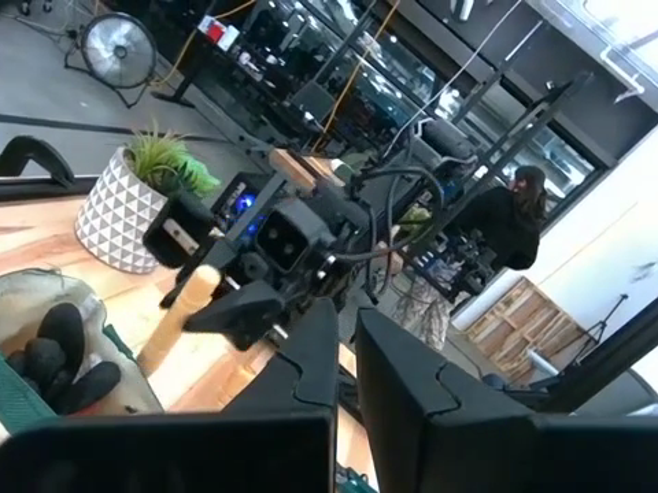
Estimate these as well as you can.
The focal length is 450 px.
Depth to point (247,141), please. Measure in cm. approximately 467.1 cm
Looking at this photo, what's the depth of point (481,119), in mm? approximately 4185 mm
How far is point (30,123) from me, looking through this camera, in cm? approximately 239.2 cm
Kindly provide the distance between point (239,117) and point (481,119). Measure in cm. approximately 241.9 cm
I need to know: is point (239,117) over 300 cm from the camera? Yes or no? yes
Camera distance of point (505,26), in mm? approximately 4039 mm
